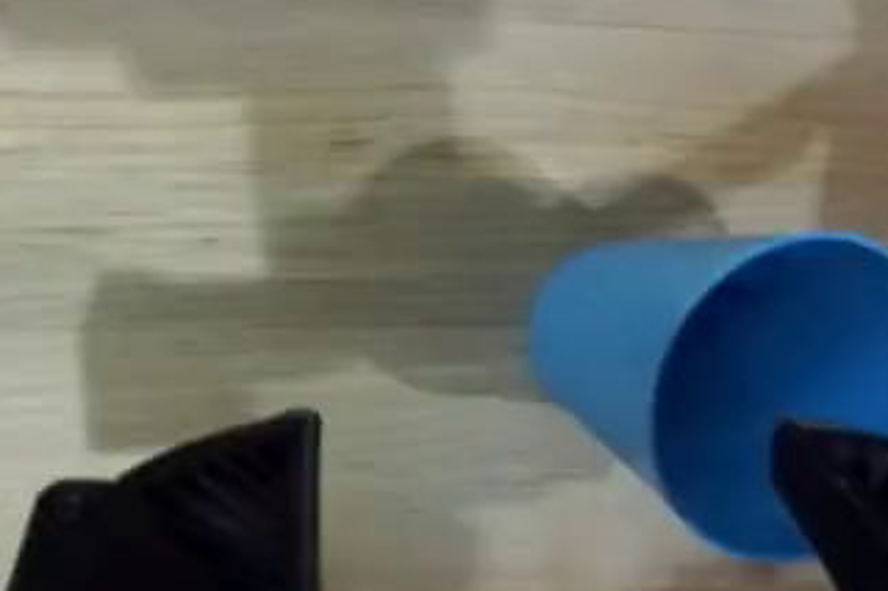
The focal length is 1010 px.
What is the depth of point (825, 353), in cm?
26.2
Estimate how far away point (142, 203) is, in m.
0.291
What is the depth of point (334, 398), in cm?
31.3
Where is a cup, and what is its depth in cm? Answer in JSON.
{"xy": [739, 384], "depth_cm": 28.7}
